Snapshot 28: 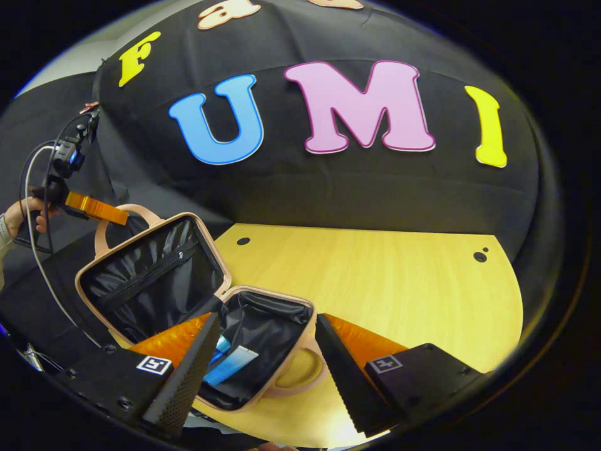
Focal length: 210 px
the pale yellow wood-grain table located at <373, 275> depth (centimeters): 50
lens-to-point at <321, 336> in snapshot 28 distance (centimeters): 13
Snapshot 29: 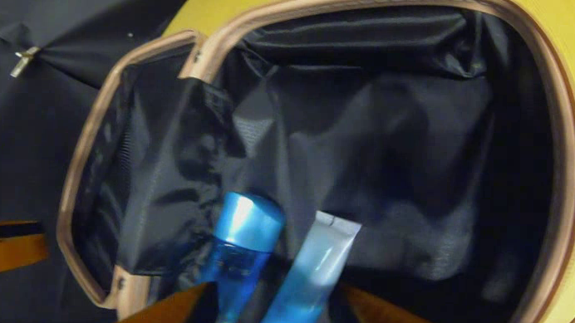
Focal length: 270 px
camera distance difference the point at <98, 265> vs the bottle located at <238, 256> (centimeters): 5
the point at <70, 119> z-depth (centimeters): 57
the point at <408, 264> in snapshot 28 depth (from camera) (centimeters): 51
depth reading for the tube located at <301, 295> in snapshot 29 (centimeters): 12
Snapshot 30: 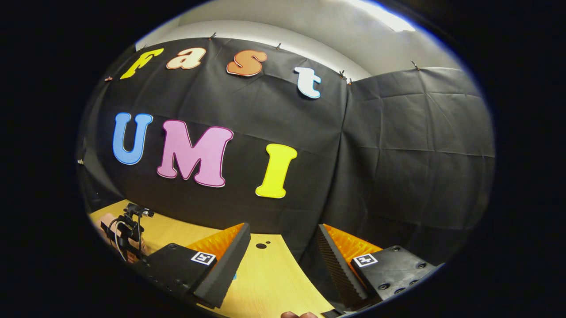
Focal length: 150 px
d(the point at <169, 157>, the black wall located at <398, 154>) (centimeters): 110
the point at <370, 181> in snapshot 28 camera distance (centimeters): 57
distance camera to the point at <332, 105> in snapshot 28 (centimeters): 44
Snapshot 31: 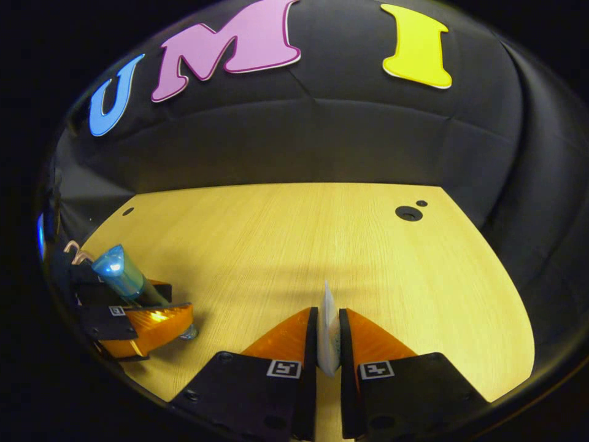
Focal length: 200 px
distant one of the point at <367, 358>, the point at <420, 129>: point at <420, 129>
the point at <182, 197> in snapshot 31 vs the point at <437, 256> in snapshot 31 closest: point at <437, 256> in snapshot 31
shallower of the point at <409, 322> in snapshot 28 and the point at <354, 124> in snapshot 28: point at <409, 322> in snapshot 28
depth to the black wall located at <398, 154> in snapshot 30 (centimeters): 52
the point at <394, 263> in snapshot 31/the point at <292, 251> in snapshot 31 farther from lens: point at <292, 251> in snapshot 31
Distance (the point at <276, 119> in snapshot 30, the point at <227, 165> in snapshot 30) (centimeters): 34
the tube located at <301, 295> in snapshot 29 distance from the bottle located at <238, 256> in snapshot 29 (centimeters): 5
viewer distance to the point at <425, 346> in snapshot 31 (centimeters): 13
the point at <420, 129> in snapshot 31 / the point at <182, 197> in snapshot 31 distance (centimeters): 64
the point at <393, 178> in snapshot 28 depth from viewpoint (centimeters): 53
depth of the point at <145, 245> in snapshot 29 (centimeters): 15
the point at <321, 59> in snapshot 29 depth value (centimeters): 18
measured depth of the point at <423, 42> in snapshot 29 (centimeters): 13
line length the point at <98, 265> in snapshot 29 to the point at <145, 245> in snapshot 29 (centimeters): 12
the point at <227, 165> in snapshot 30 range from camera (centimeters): 61
